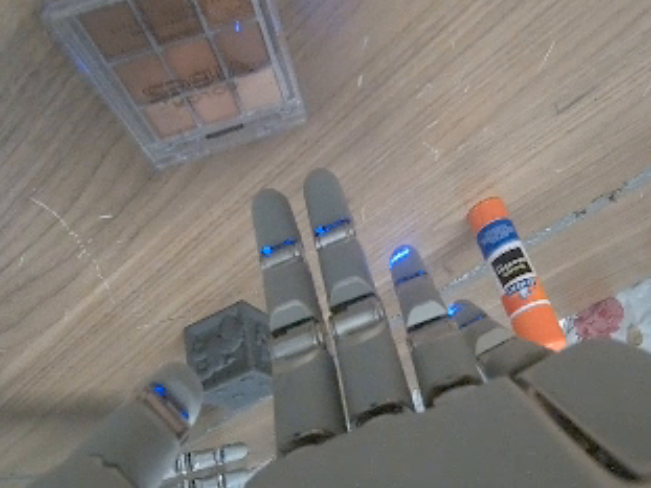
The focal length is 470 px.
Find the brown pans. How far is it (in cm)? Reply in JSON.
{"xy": [176, 74], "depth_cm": 18.0}
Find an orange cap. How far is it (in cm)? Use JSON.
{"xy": [539, 325], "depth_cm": 29.0}
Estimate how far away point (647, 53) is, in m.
0.251
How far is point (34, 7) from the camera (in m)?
0.154
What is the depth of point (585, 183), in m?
0.347
